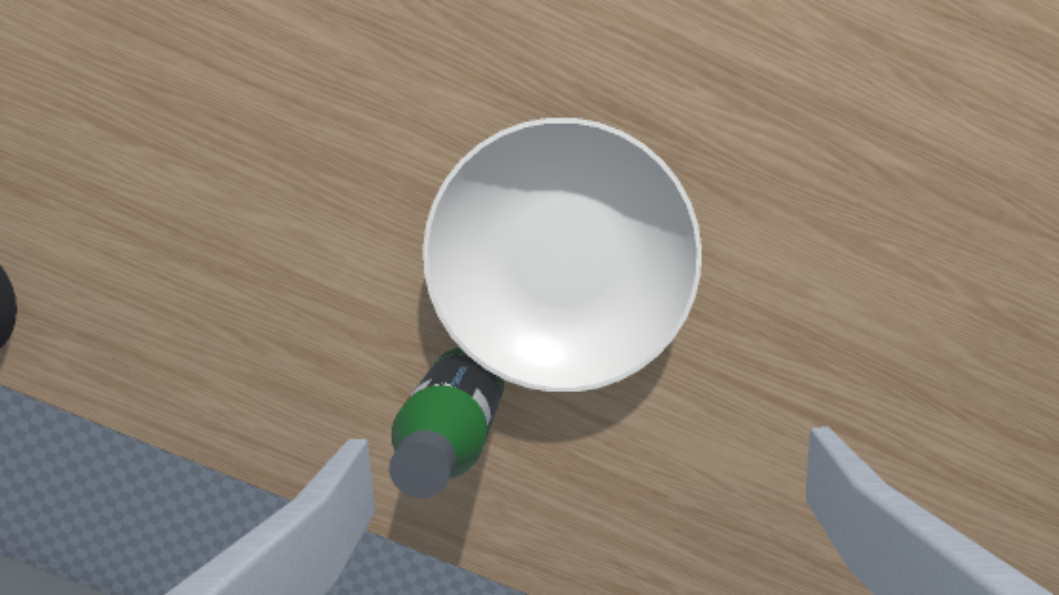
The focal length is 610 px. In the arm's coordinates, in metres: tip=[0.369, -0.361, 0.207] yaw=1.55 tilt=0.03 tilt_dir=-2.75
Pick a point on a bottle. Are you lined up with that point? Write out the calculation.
Bottle: pixel (443, 424)
Where the gripper would land: (589, 275)
Offset right in the picture ≈ -0.077 m
Offset up in the picture ≈ -0.058 m
Picture right, in the arm's axes = (cos(yaw), sin(yaw)) = (cos(1.55), sin(1.55)) = (0.021, 1.000)
Picture up, in the arm's axes = (-sin(yaw), cos(yaw)) = (-1.000, 0.021)
Move = offset right · picture right + offset up · picture up = -0.077 · (0.021, 1.000) + (-0.058) · (-1.000, 0.021) = (0.056, -0.078) m
Goal = tip + move = (0.369, -0.361) + (0.056, -0.078) = (0.425, -0.439) m
Length of the move = √(0.056² + (-0.078)²) = 0.096 m
Lined up (within 0.02 m)? 0.096 ≥ 0.02, so no
